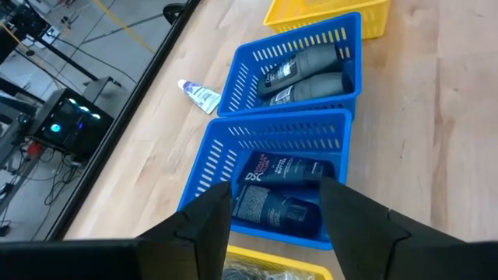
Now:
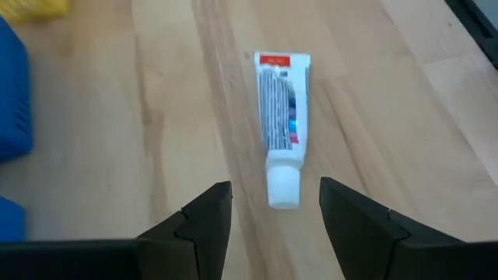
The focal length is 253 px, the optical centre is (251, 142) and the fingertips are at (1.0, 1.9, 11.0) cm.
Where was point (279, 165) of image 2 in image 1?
out of view
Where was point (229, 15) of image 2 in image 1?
out of view
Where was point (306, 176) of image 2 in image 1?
out of view
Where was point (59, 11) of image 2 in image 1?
[377, 36]
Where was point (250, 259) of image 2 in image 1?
out of view
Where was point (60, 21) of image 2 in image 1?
[375, 42]
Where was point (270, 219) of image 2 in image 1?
out of view
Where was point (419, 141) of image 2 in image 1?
out of view
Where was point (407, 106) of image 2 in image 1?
out of view
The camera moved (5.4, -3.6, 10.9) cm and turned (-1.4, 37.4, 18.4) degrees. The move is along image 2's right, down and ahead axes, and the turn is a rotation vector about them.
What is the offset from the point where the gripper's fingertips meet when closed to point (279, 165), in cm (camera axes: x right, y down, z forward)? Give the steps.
Match in image 1: out of view, so can't triangulate
Depth ~ 12.8 cm
Right of the camera = (x - centre x) * depth / focal length = (279 - 251) * 12.8 / 253 = 1.4 cm
Down from the camera = (y - centre y) * depth / focal length = (165 - 142) * 12.8 / 253 = 1.2 cm
Offset = (right, down, depth) - fingertips = (1.4, 1.2, 12.8) - (1.0, 1.9, 11.0) = (0.4, -0.7, 1.8) cm
If I closed now, would that point be between the fingertips? no
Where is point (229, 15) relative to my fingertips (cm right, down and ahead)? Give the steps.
Match in image 1: out of view, so can't triangulate
Depth ~ 19.4 cm
Right of the camera = (x - centre x) * depth / focal length = (229 - 251) * 19.4 / 253 = -1.7 cm
Down from the camera = (y - centre y) * depth / focal length = (15 - 142) * 19.4 / 253 = -9.7 cm
Offset = (right, down, depth) - fingertips = (-1.7, -9.7, 19.4) - (1.0, 1.9, 11.0) = (-2.7, -11.6, 8.4) cm
If I closed now, would that point be between the fingertips? no
